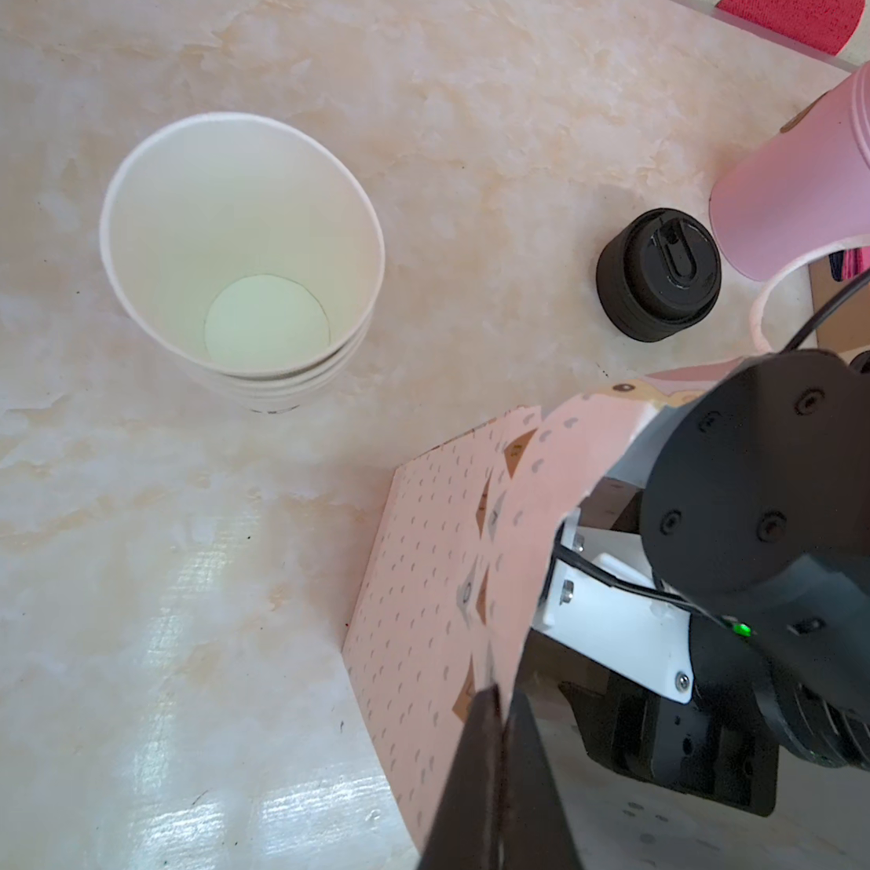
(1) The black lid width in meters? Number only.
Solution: 0.093
